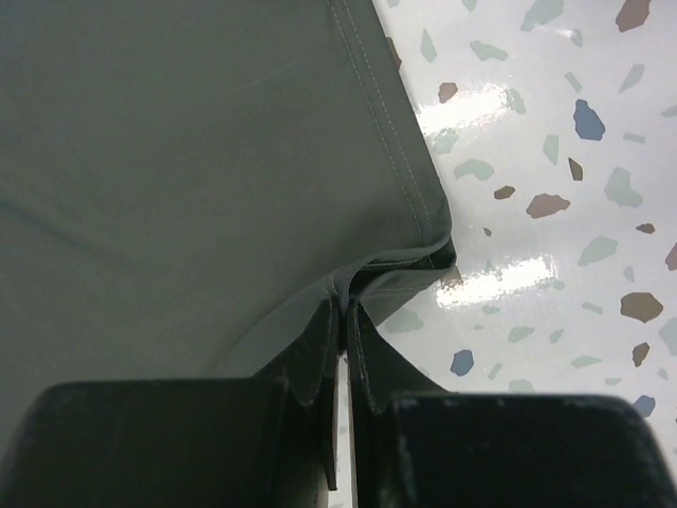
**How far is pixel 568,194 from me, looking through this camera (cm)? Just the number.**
20.9

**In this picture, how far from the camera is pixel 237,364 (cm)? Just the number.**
24.2

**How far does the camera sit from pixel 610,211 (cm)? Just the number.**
20.8

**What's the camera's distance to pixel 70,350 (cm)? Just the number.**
25.3

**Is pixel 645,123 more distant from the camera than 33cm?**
no

